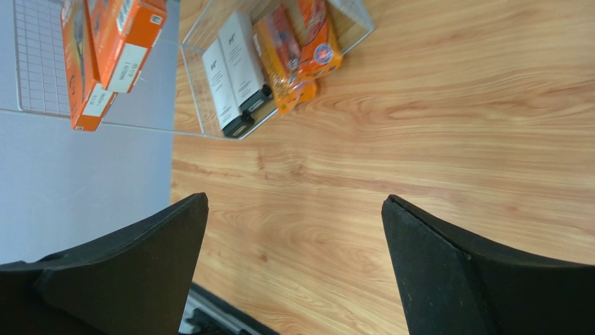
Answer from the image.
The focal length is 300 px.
What's the as-the-crow-flies distance from pixel (264, 220) to the narrow orange packs at (300, 56)? A rough figure will do. Spell it out.
Answer: twenty-eight centimetres
How far back from the lens is the narrow orange packs at (300, 56)? A rough figure will do. Spell it out.
Answer: forty-five centimetres
Need the farther of pixel (492, 318) and pixel (563, 244) from the camera.
Answer: pixel (563, 244)
Could you figure out which of pixel (264, 220) and pixel (319, 178) is farther away?
Answer: pixel (264, 220)
In this picture, how far from the camera is pixel (344, 42)? A rough figure will do. Spell it out.
Answer: forty-two centimetres
Is pixel (479, 183) more distant from the camera than 40 centimetres? (yes/no)
Answer: no
Is the gap between the camera and pixel (566, 233) smaller than 50 centimetres? (yes/no)
Answer: yes
